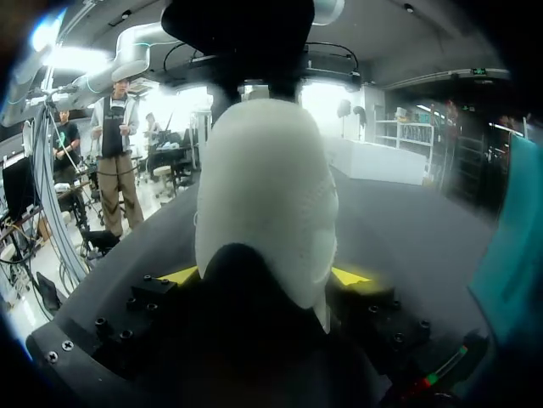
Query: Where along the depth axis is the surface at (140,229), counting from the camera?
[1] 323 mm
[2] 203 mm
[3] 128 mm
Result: [2]
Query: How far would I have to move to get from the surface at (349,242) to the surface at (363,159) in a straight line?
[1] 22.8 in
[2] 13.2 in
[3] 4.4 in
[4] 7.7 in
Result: [2]
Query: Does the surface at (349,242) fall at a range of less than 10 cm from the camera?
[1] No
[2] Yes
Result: [1]
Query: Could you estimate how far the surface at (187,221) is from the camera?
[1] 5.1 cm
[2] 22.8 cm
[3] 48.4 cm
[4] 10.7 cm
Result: [2]
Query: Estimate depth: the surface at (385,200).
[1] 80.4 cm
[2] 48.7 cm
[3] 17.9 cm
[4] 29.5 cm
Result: [4]
